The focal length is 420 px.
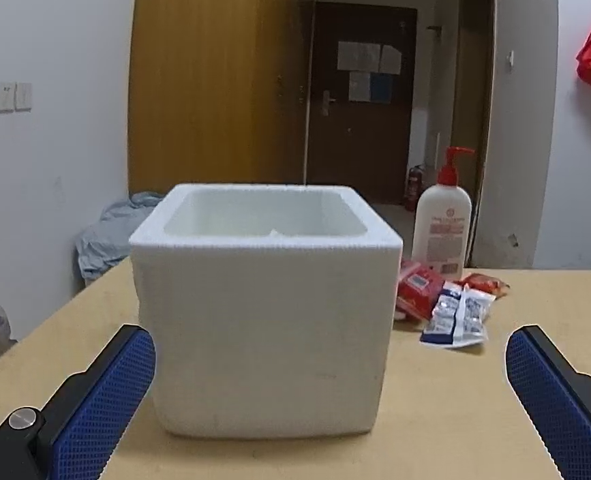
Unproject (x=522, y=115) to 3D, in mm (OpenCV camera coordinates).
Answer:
(1111, -599, 1779)

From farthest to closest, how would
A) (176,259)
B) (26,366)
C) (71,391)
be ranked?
(26,366)
(176,259)
(71,391)

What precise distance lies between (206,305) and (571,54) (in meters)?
1.813

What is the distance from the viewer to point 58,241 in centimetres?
135.3

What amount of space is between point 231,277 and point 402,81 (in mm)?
4167

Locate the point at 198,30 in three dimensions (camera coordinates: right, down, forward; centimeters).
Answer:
(-43.4, -89.1, 161.6)

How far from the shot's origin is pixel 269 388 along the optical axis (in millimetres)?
285

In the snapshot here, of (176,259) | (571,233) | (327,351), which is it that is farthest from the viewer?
(571,233)

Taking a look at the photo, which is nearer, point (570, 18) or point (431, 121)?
point (570, 18)

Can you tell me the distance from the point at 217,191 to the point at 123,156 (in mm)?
1583

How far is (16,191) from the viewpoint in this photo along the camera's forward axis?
109.4cm

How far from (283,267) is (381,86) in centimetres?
412.4

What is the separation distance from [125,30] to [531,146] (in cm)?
193.0

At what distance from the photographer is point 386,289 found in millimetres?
267

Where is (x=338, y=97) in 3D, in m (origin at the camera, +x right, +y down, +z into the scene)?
(0.425, -1.434, 4.062)

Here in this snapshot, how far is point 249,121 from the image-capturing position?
1.719 meters

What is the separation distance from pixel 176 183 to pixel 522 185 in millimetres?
1629

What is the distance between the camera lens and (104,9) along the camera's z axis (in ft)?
4.543

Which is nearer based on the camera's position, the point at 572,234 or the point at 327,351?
the point at 327,351

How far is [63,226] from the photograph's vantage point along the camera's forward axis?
1.379m

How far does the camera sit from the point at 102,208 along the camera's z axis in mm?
1647

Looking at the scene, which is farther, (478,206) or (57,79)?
(478,206)

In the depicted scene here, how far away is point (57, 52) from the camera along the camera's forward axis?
117.1 cm
